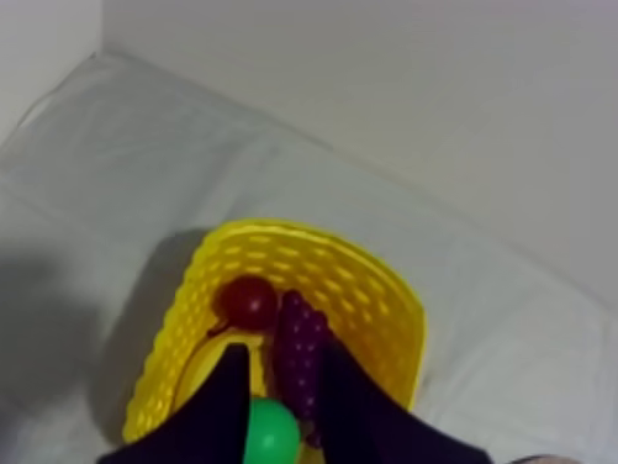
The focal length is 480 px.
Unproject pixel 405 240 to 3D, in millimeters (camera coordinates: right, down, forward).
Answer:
(112, 9, 548)

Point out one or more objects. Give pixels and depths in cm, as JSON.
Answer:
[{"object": "small red fruit", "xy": [248, 302], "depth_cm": 42.3}, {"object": "yellow basket", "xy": [353, 265], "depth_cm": 40.9}]

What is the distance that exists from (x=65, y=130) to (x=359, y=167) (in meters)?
0.353

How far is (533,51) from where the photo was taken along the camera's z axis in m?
0.416

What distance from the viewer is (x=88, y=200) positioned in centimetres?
45.8

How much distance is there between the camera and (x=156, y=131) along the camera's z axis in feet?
1.719

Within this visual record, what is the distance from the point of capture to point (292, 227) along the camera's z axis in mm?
399

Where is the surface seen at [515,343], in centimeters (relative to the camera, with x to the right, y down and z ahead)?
(26.2, 13.9, 55.2)

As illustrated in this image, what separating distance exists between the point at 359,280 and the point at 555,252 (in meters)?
0.350

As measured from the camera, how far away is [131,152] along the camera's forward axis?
1.642 feet

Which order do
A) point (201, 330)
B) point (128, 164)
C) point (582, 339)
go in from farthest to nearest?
point (582, 339), point (128, 164), point (201, 330)

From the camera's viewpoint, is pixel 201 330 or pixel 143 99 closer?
pixel 201 330

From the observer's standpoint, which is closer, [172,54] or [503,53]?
[503,53]

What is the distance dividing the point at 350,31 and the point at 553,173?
0.938 feet

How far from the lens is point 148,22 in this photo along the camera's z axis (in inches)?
20.92

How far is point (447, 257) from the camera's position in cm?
55.4

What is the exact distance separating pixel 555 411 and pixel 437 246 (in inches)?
10.53

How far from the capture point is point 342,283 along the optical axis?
429mm
